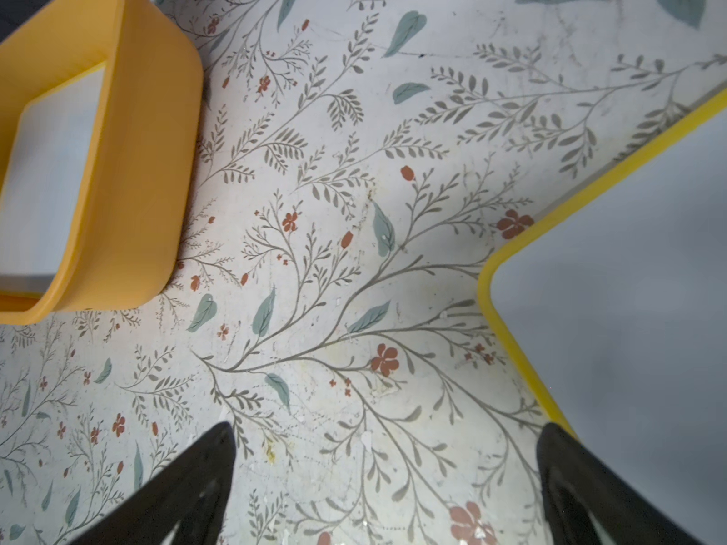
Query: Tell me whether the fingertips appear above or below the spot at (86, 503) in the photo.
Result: Above
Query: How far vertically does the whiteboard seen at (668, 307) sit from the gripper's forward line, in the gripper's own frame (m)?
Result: Up by 0.022 m
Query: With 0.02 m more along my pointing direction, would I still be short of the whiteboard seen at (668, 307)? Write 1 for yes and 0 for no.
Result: 1
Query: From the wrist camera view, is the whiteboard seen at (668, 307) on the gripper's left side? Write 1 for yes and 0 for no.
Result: 0
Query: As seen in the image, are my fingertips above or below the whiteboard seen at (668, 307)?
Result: Below
